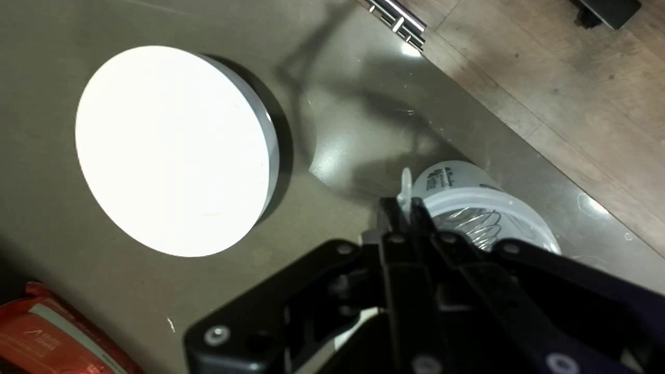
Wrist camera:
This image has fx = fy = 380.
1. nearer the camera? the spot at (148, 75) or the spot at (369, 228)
spot at (148, 75)
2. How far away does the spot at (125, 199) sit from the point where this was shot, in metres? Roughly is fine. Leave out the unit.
0.32
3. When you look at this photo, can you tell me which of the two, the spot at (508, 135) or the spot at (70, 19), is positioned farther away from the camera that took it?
spot at (70, 19)
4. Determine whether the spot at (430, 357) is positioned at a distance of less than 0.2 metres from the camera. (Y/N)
Y
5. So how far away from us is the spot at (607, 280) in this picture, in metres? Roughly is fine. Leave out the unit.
0.10
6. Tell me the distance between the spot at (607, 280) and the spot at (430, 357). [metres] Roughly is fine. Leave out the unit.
0.07
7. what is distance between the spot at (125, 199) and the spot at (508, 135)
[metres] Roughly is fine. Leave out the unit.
0.31
